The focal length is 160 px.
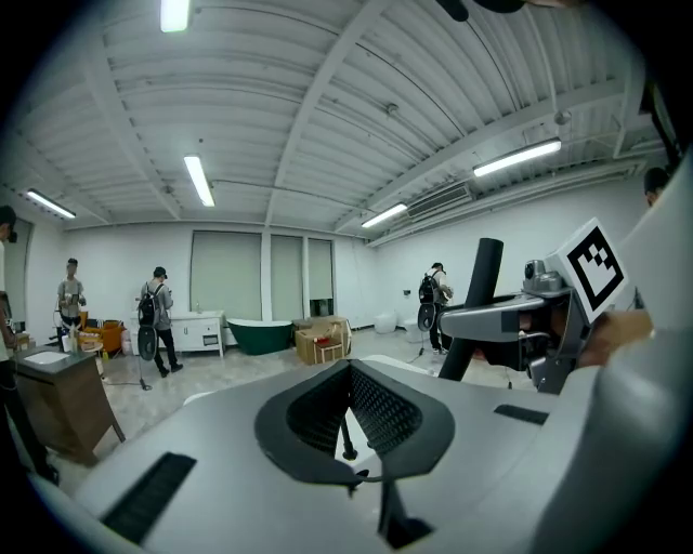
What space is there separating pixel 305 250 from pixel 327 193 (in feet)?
5.440

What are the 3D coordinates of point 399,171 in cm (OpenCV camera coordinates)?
(80.2, -162.5, 218.1)

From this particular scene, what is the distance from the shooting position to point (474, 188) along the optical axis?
94.07 inches

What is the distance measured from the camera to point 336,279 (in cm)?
433.8

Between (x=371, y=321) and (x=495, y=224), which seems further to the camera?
(x=371, y=321)

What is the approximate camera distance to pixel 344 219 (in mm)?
3711

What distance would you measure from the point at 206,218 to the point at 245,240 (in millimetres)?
992

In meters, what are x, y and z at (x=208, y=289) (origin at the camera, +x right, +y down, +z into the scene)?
(-2.933, 0.251, 2.880)

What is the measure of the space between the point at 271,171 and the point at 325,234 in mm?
2372

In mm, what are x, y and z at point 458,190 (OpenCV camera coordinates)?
(1891, -1468, 2259)

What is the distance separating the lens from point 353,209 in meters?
3.405

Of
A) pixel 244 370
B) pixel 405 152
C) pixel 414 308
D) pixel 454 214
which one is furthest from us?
pixel 414 308

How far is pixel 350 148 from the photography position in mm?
1747

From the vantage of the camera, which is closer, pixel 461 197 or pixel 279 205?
pixel 461 197

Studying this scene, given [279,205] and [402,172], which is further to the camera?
[279,205]

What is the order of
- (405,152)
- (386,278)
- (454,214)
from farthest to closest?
(386,278) → (454,214) → (405,152)

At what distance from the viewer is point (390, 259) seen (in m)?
4.624

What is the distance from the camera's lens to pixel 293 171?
6.898ft

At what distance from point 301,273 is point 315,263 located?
457 mm

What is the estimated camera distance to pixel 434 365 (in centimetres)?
219.4

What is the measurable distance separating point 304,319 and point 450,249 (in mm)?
3507

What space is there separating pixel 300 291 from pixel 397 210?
287.5 cm

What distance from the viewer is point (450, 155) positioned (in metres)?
1.550
